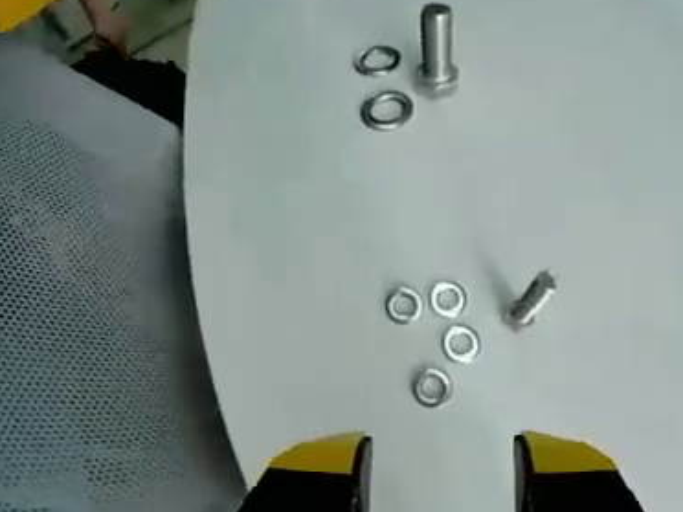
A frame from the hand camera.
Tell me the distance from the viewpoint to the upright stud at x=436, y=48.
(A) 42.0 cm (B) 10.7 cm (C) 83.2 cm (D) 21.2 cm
D
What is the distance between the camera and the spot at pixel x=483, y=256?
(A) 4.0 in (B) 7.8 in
B
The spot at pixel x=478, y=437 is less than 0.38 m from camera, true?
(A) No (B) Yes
B
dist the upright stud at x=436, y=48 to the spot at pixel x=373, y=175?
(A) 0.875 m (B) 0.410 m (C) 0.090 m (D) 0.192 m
C
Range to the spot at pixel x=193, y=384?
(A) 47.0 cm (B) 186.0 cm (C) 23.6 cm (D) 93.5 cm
C
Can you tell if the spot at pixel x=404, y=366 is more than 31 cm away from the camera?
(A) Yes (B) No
B
